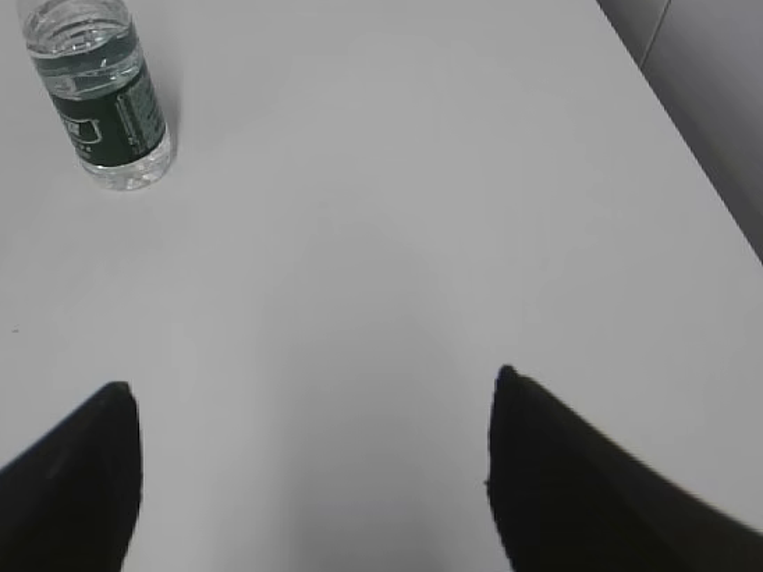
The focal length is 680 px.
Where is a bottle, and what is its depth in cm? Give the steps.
Position in the image: (96, 84)
Endpoints: (45, 88), (144, 55)
Span in the image = √((144 - 45)² + (88 - 55)²) = 104 px
True span ≈ 5.8 cm
Depth = focal length · true span / span in the image = 680 · 5.8 / 104 = 37.9 cm
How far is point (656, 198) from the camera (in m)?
0.430
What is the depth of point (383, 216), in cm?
42.9
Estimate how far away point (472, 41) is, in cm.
52.6
